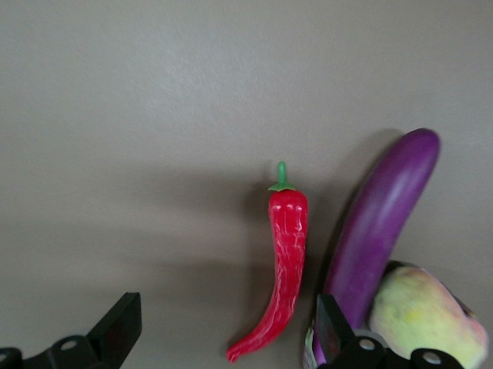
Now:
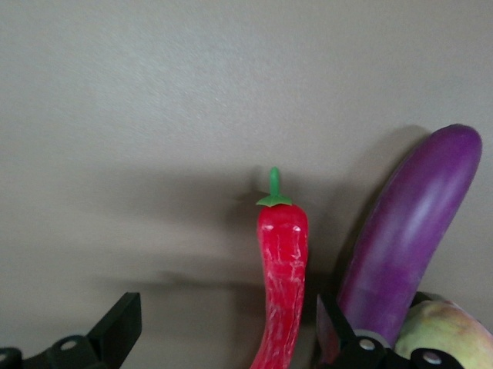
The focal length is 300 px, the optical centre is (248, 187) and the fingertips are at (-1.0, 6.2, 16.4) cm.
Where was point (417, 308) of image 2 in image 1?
[392, 271]
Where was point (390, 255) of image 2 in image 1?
[370, 228]
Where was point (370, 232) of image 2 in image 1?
[355, 211]
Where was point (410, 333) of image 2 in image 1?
[386, 288]
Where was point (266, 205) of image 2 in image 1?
[275, 190]
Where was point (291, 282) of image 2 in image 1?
[295, 248]
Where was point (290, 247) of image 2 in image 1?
[294, 222]
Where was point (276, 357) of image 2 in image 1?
[283, 307]
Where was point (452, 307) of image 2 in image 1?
[419, 269]
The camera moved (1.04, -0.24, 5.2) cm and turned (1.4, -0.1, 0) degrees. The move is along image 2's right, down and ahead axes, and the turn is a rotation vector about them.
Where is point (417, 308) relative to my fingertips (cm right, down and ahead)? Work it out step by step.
Same point in image 1: (392, 271)
Lens distortion: small
With the camera's turn undone = (392, 271) rotated by (-1.4, 0.1, 0) degrees = (394, 279)
Shift in y = 279 - 308 = -29 px
Pixels from centre = 279 - 187 = 92 px
Depth = (focal length * move down - pixels from centre * move ahead) / shift = (300 * (-0.24) - 92 * 5.2) / (-29) = (-72 - 478.4) / (-29) = -550.4 / (-29) = 19.0 cm
Right of the camera ≈ 10.8 cm
Down from the camera ≈ 7.8 cm
Offset = (right, down, depth) - fingertips = (10.8, 7.8, 19.0) - (-1.0, 6.2, 16.4) = (11.8, 1.6, 2.6) cm
Would the fingertips close on that exact spot? no
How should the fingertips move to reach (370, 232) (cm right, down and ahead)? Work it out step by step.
Same point in image 1: (355, 211)
Lens distortion: small
With the camera's turn undone = (355, 211) rotated by (-1.4, 0.1, 0) degrees = (356, 218)
Shift in x = 356 - 370 = -14 px
Pixels from centre = 356 - 248 = 108 px
Depth = (focal length * move right - pixels from centre * move ahead) / shift = (300 * 1.04 - 108 * 5.2) / (-14) = (312 - 561.6) / (-14) = -249.6 / (-14) = 17.8 cm
Right of the camera = (x - centre x) * depth / focal length = (370 - 248) * 17.8 / 300 = 7.2 cm
Down from the camera = (y - centre y) * depth / focal length = (232 - 187) * 17.8 / 300 = 2.7 cm
Offset = (right, down, depth) - fingertips = (7.2, 2.7, 17.8) - (-1.0, 6.2, 16.4) = (8.2, -3.5, 1.4) cm
Would the fingertips close on that exact spot? no
